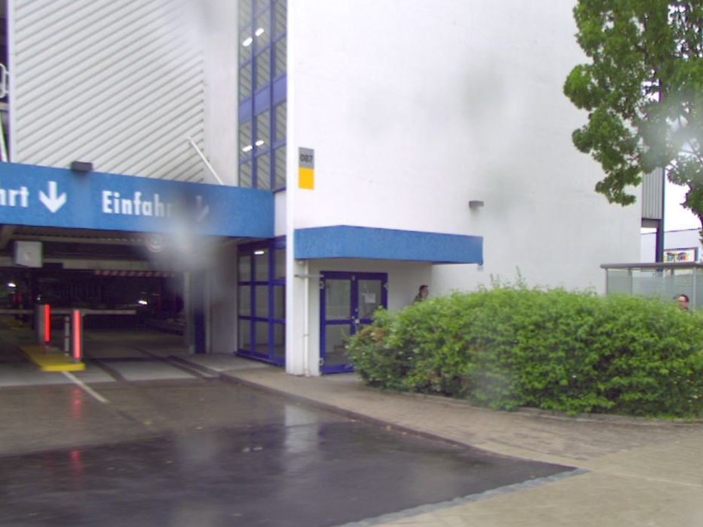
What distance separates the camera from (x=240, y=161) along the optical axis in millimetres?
21027

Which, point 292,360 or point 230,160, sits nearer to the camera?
point 292,360

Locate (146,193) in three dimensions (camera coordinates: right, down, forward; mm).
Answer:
(-3893, -1275, 14426)

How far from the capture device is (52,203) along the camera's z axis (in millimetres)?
13277

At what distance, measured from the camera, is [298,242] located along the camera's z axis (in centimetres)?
1513

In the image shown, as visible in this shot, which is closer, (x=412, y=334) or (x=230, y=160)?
(x=412, y=334)

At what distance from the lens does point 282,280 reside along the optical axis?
1599cm

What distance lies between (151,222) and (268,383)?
13.0ft

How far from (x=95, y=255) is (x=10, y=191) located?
6.97 m

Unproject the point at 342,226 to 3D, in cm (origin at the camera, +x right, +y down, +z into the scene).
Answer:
(-17, -66, 1410)

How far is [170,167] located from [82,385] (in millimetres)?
8386

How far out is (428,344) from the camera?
10.9 metres

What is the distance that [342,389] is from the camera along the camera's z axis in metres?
12.3

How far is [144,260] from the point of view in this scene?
66.2 feet

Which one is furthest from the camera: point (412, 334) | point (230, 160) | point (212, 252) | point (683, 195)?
point (212, 252)

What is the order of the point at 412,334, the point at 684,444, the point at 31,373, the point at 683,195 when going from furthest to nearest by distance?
the point at 683,195
the point at 31,373
the point at 412,334
the point at 684,444

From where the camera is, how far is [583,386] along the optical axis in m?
9.54

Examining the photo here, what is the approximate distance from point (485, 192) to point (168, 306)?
18.6m

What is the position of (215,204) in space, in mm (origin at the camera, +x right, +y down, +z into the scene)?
(-2764, -1134, 15380)

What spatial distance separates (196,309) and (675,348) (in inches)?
558

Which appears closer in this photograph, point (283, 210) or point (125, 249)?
point (283, 210)

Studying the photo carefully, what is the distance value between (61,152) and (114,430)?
1197cm

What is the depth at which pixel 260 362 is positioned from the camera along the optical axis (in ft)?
54.8
